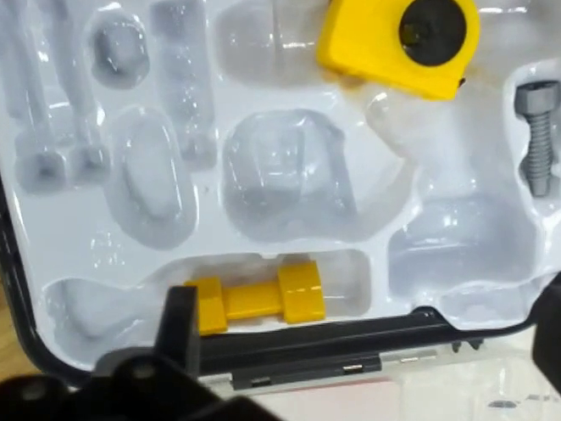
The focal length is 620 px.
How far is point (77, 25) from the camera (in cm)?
26.7
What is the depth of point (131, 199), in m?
0.30
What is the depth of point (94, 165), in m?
0.29
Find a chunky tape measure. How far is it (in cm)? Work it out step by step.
Position in the image: (364, 35)
Opposite edges: (329, 2), (476, 48)
Span in pixels = √((476 − 329)² + (48 − 2)²) = 154 px
True span ≈ 6.8 cm
Distance = focal length × true span ÷ span in pixels = 620 × 6.8 ÷ 154 = 27.4 cm
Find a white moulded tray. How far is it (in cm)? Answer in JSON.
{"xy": [372, 171], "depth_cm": 30.6}
